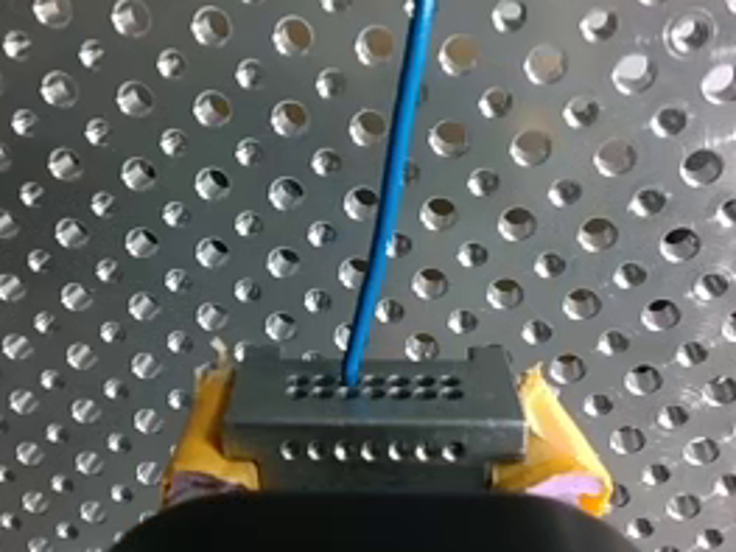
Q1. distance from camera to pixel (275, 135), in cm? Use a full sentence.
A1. Looking through the camera, pixel (275, 135) is about 21.4 cm away.

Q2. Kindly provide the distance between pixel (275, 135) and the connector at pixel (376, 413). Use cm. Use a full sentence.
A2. The straight-line distance between pixel (275, 135) and the connector at pixel (376, 413) is 11.7 cm.

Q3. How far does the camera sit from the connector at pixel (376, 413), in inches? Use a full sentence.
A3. The connector at pixel (376, 413) sits 4.5 in from the camera.

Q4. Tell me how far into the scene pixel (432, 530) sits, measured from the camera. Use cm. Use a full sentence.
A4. Pixel (432, 530) has a depth from the camera of 7.8 cm.

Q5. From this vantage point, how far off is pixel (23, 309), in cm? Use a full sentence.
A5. The depth of pixel (23, 309) is 24.8 cm.

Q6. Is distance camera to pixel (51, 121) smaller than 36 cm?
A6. Yes

